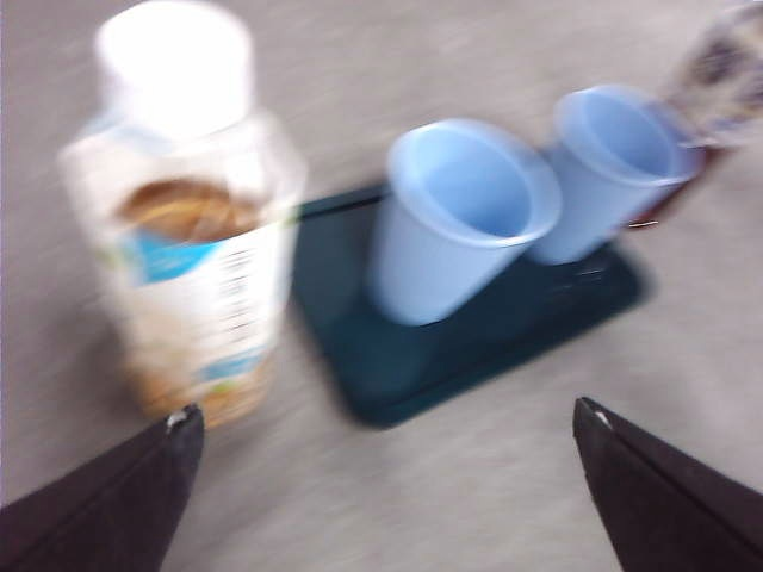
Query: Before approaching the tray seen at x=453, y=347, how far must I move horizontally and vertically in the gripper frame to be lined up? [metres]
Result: Right by 0.040 m and down by 0.089 m.
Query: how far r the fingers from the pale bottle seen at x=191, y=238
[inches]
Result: Around 3.0 in.
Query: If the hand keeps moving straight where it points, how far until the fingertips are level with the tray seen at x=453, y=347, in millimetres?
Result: Around 212 mm.
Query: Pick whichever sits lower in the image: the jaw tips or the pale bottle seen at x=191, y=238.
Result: The jaw tips.
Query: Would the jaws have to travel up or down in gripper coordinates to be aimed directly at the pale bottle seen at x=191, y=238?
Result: Up.
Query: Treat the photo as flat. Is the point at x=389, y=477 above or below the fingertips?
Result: Below.
